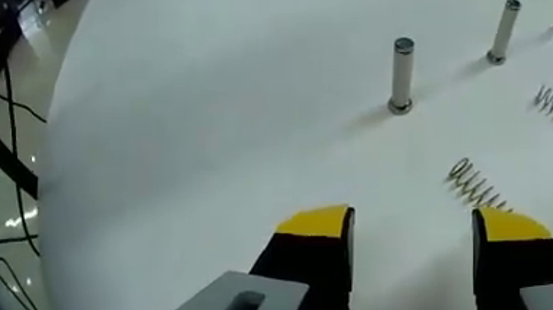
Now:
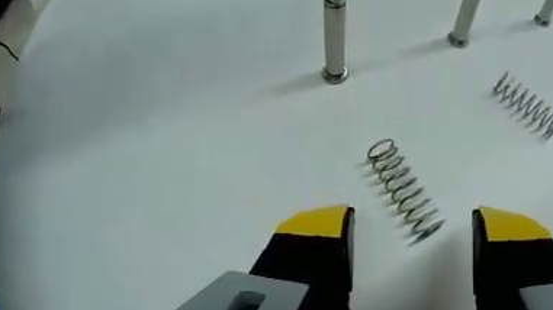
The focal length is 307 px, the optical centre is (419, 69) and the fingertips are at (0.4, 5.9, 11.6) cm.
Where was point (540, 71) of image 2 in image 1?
out of view
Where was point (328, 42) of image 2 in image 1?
[396, 81]
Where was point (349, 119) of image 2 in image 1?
[422, 146]
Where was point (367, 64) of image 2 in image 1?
[422, 91]
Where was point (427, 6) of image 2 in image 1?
[458, 21]
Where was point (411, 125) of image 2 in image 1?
[476, 142]
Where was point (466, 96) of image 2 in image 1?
[513, 109]
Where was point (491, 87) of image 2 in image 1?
[532, 98]
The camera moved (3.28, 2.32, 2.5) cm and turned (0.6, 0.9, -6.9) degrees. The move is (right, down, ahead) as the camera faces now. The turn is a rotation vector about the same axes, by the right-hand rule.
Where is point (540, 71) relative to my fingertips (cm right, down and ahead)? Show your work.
In image 1: out of view, so can't triangulate
Estimated depth ≈ 23.0 cm
Right of the camera ≈ 9.6 cm
Down from the camera ≈ 0.1 cm
From the fingertips = (right, down, depth) − fingertips = (9.6, 0.1, 23.0) − (0.4, 5.9, 11.6) = (9.2, -5.8, 11.4) cm
Between the fingers? no
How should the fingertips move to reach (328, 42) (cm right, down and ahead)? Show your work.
In image 1: (396, 81)
Lens distortion: small
Corrected for the turn = (396, 81) rotated by (-0.6, -0.9, 6.9) degrees = (390, 81)
Shift in x = 390 − 328 = 62 px
Pixels from centre = 390 − 419 = -29 px
Depth = (focal length × move right − pixels from centre × move ahead) / shift = (307 × 3.28 − (-29) × 2.5) / 62 = (1006.96 − (-72.5)) / 62 = 1079.46 / 62 = 17.4 cm
Right of the camera ≈ -5.3 cm
Down from the camera ≈ -1.6 cm
From the fingertips = (right, down, depth) − fingertips = (-5.3, -1.6, 17.4) − (0.4, 5.9, 11.6) = (-5.7, -7.5, 5.8) cm
Between the fingers? no
